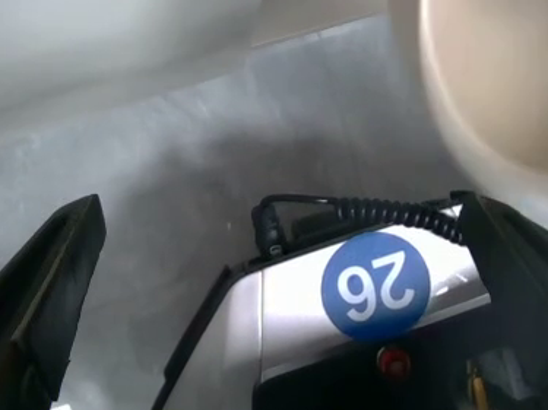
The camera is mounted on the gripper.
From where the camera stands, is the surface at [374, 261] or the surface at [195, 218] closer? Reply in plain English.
Of the two, the surface at [374, 261] and the surface at [195, 218], the one nearest the camera is the surface at [374, 261].

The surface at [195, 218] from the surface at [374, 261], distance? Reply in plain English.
The direct distance between the surface at [195, 218] and the surface at [374, 261] works out to 280 millimetres.

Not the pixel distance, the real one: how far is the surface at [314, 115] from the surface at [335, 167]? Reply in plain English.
The distance of the surface at [314, 115] from the surface at [335, 167] is about 72 millimetres.

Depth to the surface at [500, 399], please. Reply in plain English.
The distance from the camera to the surface at [500, 399] comes out to 561 millimetres.

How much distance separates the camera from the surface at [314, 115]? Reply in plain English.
The distance between the lens and the surface at [314, 115] is 631 millimetres.

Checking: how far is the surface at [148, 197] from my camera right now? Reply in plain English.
Looking through the camera, the surface at [148, 197] is about 609 millimetres away.

